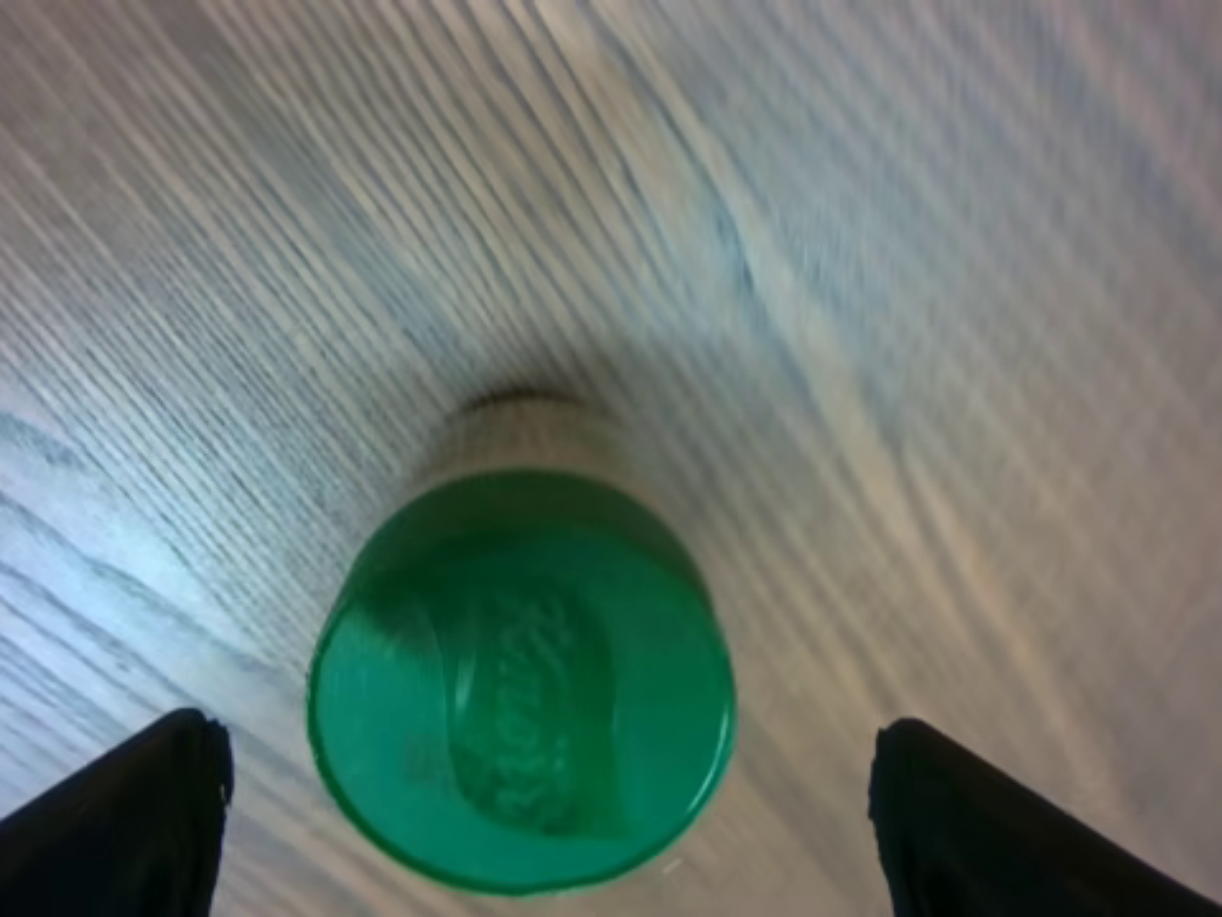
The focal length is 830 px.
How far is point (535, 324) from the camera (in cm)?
19.2
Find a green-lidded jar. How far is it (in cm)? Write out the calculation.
Pixel: (520, 699)
Edge pixels: (404, 861), (648, 513)
Span in pixels = sqrt((648 - 404)^2 + (861 - 513)^2) = 425 px
Actual span: about 6.5 cm
Depth = focal length * actual span / span in pixels = 830 * 6.5 / 425 = 12.7 cm
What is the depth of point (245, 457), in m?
0.200
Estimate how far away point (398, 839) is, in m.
0.125
